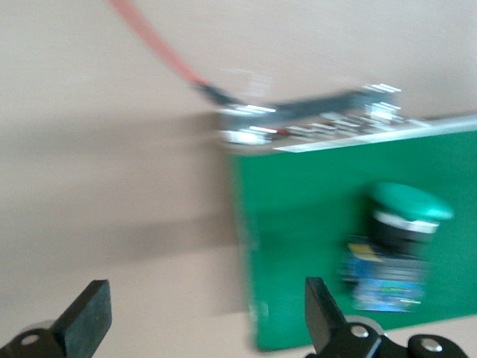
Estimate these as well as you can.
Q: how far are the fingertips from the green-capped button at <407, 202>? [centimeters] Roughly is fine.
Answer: 13
